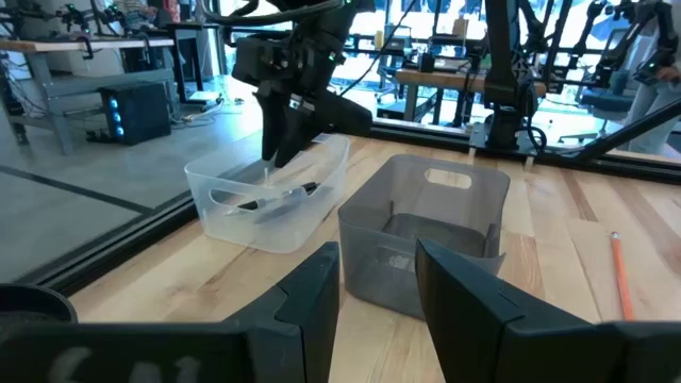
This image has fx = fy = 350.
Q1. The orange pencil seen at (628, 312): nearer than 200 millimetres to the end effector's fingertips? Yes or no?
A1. No.

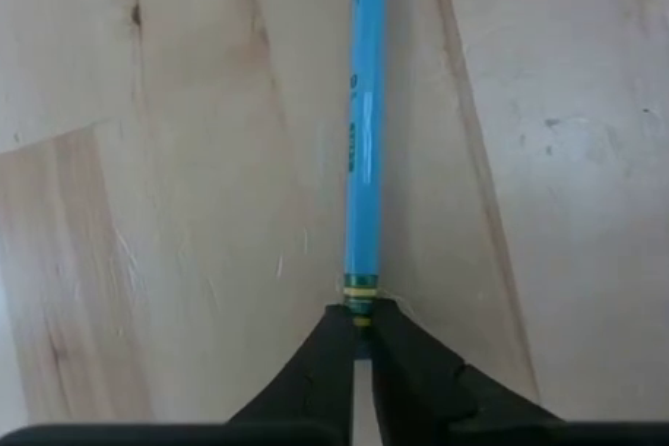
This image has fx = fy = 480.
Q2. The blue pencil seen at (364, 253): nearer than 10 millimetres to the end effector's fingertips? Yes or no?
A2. No.

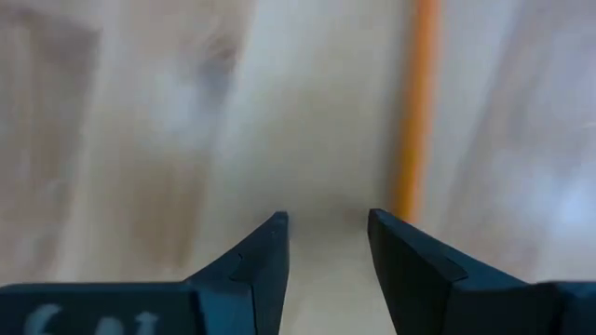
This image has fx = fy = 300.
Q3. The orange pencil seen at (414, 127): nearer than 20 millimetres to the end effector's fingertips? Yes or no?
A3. No.

